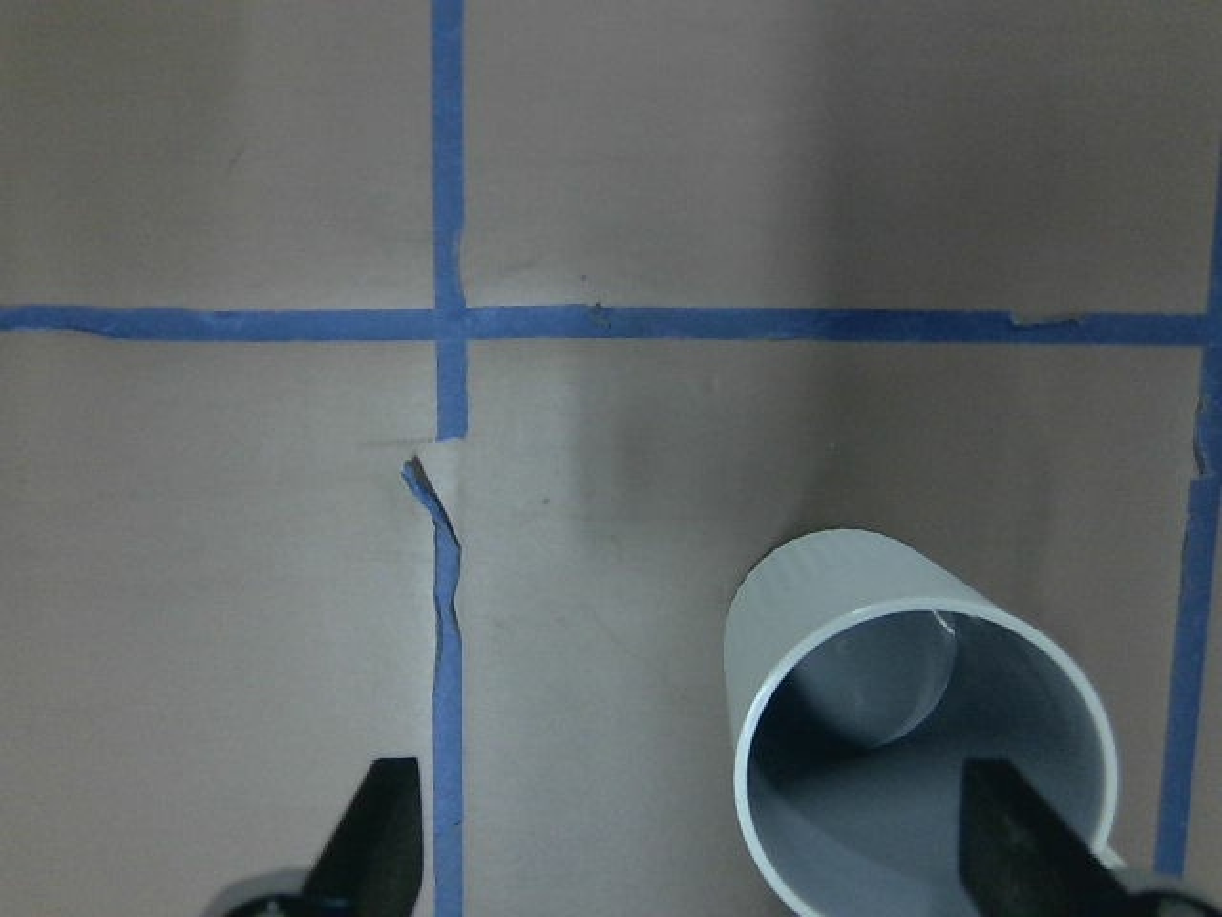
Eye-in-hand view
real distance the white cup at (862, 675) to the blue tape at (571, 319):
14.8 cm
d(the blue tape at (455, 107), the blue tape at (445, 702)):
19.2 cm
